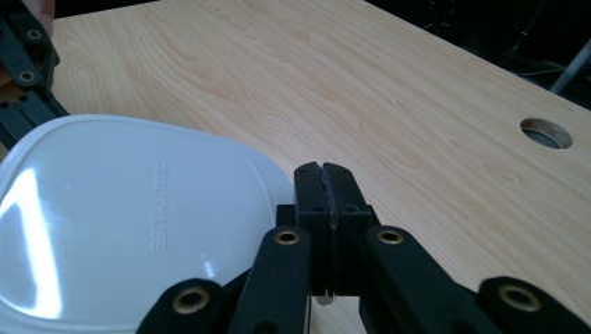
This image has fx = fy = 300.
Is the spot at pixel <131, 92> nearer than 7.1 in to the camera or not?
No.

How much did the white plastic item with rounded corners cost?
I can't tell what it cost from the photo.

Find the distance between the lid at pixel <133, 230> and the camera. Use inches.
3.7 in.

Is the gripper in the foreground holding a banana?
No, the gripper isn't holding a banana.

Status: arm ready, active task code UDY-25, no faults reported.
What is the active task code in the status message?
UDY-25

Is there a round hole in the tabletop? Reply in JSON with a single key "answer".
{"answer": "yes"}

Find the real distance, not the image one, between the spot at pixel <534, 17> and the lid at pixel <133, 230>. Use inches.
85.6 in.

